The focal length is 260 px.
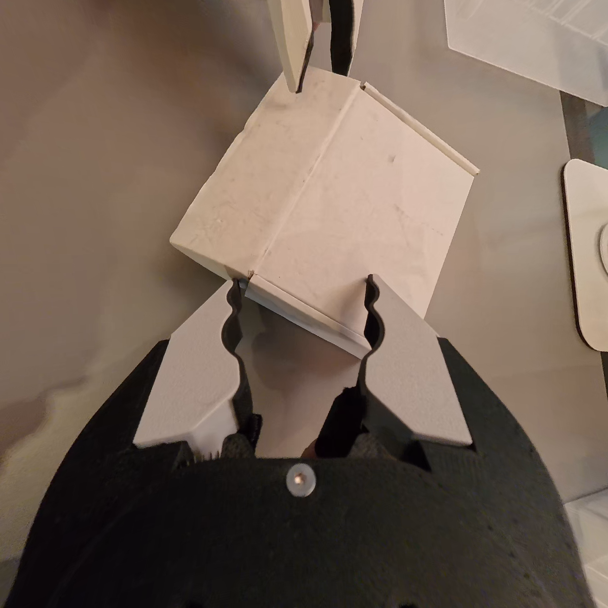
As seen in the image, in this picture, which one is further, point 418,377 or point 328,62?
point 328,62

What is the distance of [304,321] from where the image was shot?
15.7 cm

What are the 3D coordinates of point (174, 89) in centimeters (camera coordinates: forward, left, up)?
(18.6, 9.4, 15.7)

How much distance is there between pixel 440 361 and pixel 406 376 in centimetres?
1.4

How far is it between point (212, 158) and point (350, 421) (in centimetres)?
21.9

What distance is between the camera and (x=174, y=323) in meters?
0.167

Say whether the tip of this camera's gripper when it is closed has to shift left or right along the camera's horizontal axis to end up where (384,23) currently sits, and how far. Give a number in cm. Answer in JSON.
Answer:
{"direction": "right", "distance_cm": 7.9}

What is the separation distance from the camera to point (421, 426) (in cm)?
6.3

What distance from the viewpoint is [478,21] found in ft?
0.811

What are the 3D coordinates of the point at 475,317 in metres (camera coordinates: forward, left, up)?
(0.237, -0.159, -0.012)

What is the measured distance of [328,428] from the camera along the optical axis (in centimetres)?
18.5

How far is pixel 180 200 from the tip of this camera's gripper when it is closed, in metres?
0.107

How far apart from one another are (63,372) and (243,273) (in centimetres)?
12.2

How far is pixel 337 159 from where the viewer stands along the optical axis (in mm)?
155

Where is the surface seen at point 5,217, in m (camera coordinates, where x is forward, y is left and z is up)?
(0.149, 0.174, 0.051)

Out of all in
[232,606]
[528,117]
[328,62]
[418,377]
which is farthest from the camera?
[528,117]

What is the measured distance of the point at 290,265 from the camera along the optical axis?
0.454ft

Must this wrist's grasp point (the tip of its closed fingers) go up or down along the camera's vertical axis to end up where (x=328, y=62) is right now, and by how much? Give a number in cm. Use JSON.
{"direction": "up", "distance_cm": 20.0}

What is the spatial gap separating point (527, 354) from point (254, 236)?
0.282 meters

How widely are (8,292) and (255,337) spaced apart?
0.464 ft

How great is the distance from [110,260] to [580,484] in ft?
1.466

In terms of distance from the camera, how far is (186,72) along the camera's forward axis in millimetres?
190

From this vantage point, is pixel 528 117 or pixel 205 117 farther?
pixel 528 117

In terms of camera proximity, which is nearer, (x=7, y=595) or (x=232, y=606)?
(x=232, y=606)

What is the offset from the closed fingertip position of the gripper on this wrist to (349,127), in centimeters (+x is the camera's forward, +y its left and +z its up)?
(0.8, -2.8, 9.6)

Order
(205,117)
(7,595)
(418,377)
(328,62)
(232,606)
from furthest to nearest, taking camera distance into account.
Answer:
1. (328,62)
2. (205,117)
3. (7,595)
4. (418,377)
5. (232,606)

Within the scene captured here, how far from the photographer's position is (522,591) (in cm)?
3.8
